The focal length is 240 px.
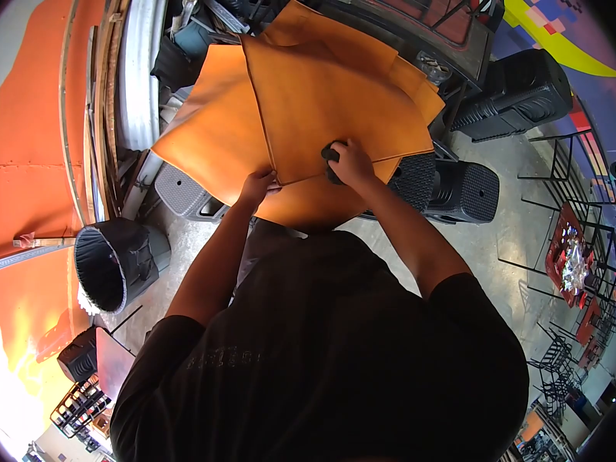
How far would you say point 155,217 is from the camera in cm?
156.3

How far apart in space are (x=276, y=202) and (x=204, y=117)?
343mm

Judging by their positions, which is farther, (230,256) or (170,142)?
(170,142)

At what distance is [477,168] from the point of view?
3.006 feet

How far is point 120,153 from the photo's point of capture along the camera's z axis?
140.7 centimetres

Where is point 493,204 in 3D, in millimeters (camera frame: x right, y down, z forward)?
(952, -133, 935)

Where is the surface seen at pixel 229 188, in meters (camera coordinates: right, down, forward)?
(-0.220, -0.119, 0.637)

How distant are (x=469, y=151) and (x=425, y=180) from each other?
1.204 meters

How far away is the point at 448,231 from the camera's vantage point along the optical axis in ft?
4.730

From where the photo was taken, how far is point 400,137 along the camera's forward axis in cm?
63.2

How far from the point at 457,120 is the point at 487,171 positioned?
0.644 m

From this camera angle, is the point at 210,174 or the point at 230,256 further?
the point at 210,174

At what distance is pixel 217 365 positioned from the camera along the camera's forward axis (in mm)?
192

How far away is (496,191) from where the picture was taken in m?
0.927

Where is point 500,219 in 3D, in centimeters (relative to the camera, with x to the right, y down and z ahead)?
(159.6, -9.2, 147.8)

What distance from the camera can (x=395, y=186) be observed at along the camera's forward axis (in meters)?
0.715

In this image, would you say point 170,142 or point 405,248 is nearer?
point 405,248

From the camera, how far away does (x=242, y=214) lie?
0.530 m

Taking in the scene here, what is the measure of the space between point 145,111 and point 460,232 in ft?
7.674

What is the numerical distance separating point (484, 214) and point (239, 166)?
3.652 feet

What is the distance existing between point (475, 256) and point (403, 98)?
144.7 centimetres
